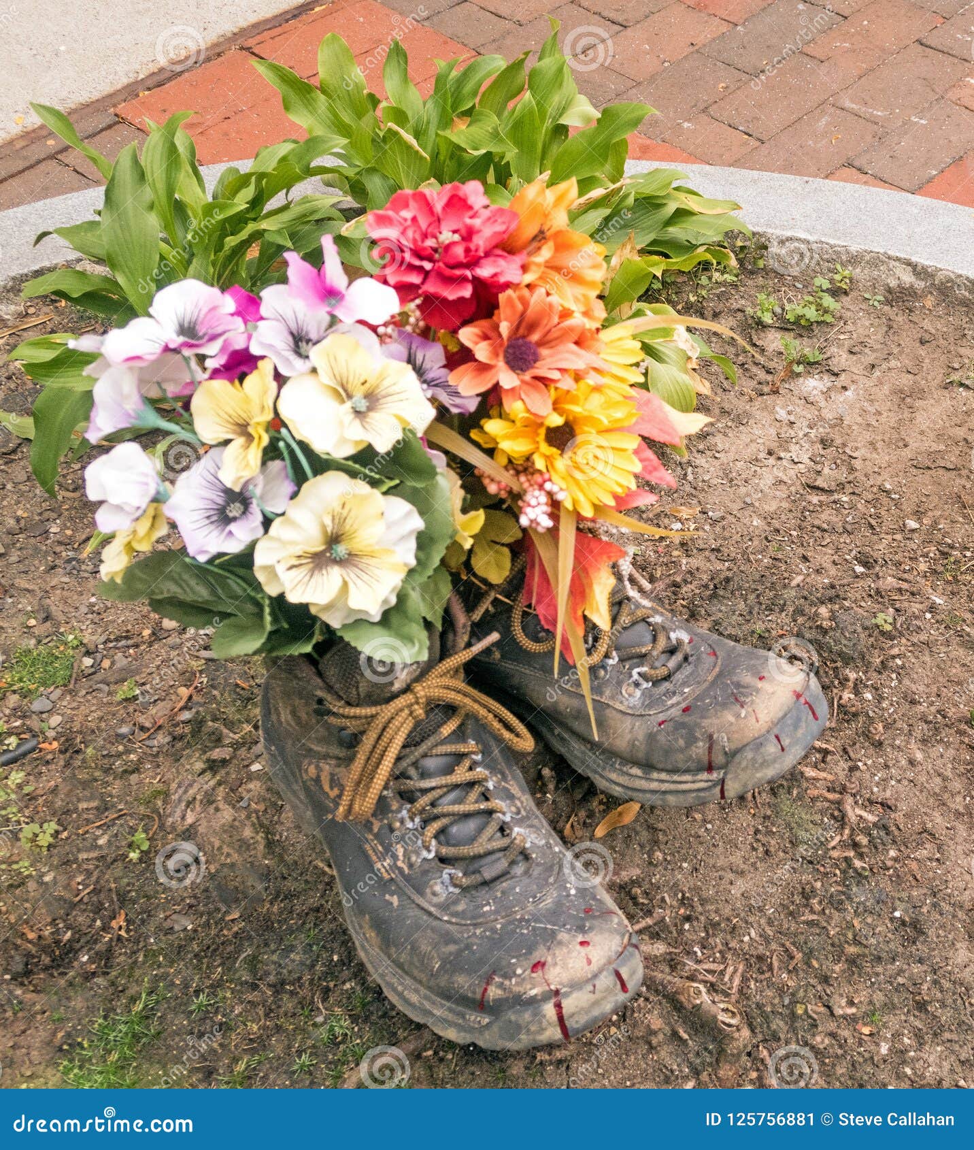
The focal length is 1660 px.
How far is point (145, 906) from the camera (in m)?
0.972
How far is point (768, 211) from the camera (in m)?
1.333
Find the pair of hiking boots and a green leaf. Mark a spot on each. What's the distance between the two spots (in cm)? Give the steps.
Pair of hiking boots: at (477, 816), depth ≈ 92.3 cm
Green leaf: at (131, 229), depth ≈ 106.9 cm
Offset across the image ≈ 42.2 cm
Depth offset = 106.9 − 92.3 = 14.6 cm
Straight-line distance = √(offset across the image² + depth offset²) = √(42.2² + 14.6²) = 44.7 cm
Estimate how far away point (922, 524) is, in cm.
113.9
